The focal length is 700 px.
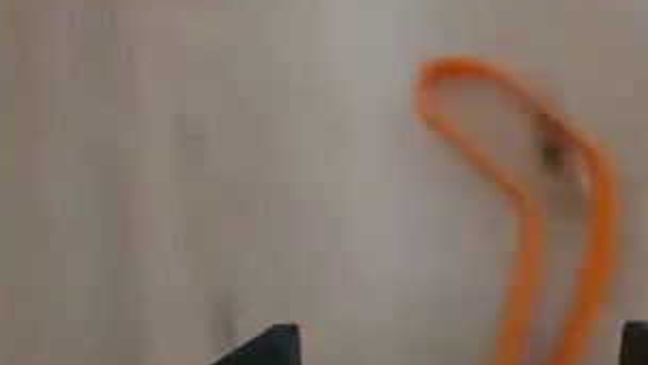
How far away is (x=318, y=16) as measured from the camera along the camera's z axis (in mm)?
158

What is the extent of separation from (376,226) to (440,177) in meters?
0.017

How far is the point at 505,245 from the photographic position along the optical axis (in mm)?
139

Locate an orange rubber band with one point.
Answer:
(533, 247)

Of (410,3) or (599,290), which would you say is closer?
(599,290)

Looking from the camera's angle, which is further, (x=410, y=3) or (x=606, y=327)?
(x=410, y=3)

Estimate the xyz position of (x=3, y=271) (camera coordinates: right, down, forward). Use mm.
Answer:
(-66, 19, 150)

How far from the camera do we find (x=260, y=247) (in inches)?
5.71

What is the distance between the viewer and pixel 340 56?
15.5 cm

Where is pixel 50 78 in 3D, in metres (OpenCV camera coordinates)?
(-0.060, -0.023, 0.161)

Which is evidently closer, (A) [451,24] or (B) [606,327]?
(B) [606,327]

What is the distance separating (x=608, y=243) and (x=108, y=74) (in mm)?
114

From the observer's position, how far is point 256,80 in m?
0.155

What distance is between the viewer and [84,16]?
16.5 cm

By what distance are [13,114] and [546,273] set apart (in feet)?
0.391

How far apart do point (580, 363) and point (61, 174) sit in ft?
0.377

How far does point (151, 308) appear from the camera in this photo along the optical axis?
0.144m

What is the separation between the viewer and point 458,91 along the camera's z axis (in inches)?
5.88
